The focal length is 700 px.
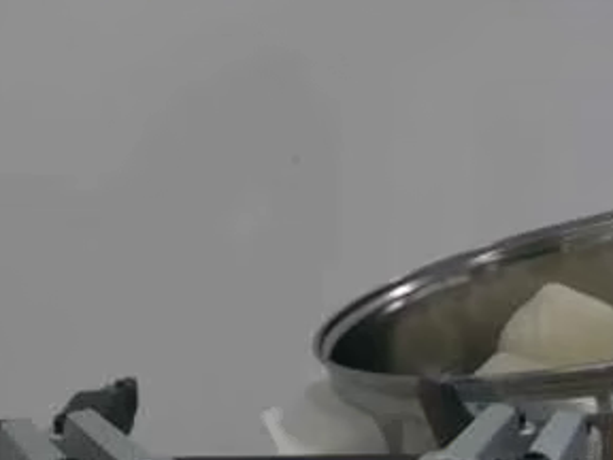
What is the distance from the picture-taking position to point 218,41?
64.4 centimetres

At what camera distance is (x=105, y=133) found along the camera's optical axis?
0.63 meters

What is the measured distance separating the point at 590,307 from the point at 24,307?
0.47 m

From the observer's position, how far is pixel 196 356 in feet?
2.15

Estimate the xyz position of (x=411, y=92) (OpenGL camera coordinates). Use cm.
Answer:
(9.8, 13.1, -67.7)

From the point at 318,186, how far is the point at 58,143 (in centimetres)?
24.4

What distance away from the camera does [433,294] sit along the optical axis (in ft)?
1.55

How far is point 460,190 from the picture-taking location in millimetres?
690

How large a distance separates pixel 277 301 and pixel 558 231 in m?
0.27

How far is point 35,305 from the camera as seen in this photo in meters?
0.63

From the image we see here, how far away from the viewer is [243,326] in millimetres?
660

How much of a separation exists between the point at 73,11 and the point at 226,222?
0.24m

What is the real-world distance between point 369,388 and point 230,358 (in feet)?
1.26

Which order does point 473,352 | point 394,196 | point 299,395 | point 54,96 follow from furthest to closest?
point 394,196, point 54,96, point 473,352, point 299,395

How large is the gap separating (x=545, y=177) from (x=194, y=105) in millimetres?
347

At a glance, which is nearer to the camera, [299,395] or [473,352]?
[299,395]

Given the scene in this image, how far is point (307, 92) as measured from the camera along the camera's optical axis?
2.167 ft

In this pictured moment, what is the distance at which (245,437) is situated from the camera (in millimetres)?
667

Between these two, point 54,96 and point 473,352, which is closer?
point 473,352

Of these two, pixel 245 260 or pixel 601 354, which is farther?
pixel 245 260

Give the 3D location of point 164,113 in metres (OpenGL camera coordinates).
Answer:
(-0.132, 0.107, -0.638)

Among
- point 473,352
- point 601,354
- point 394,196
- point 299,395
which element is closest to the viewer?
point 299,395

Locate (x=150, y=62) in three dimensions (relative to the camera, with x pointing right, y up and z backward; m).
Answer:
(-0.146, 0.154, -0.634)
